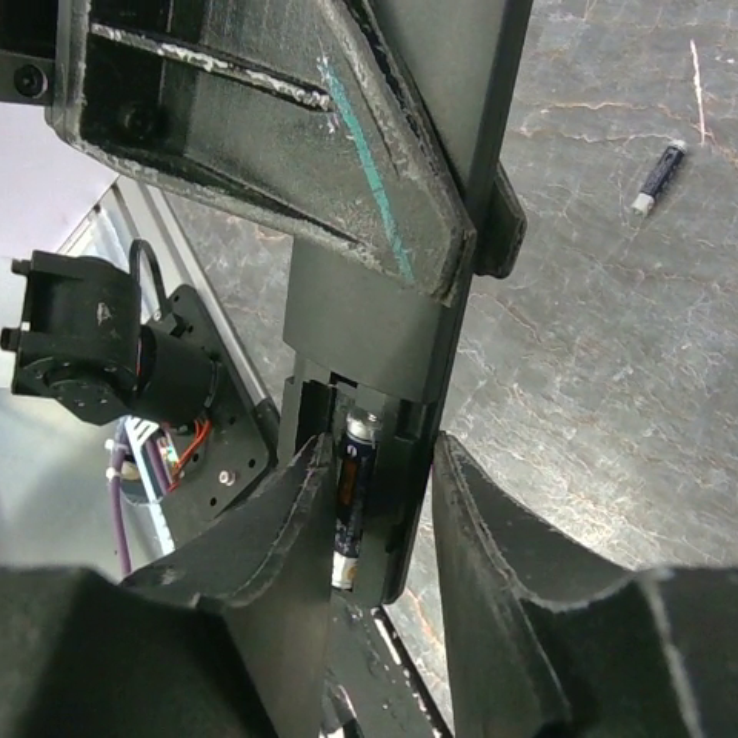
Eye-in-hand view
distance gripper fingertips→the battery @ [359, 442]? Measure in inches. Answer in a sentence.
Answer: The battery @ [359, 442] is located 0.5 inches from the end effector's fingertips.
